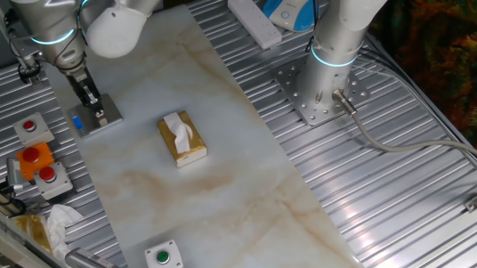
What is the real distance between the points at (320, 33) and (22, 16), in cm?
67.0
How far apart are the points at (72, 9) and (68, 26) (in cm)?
8.0
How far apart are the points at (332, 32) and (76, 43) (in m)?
0.59
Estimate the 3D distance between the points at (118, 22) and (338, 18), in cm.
50.3
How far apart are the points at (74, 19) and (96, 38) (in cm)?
9.1
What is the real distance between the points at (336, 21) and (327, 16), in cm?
3.5
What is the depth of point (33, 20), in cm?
79.0
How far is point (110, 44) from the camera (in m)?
0.77
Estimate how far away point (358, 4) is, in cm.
89.1
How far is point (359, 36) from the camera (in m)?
1.00
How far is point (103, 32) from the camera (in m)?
0.74
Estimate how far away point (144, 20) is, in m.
0.77
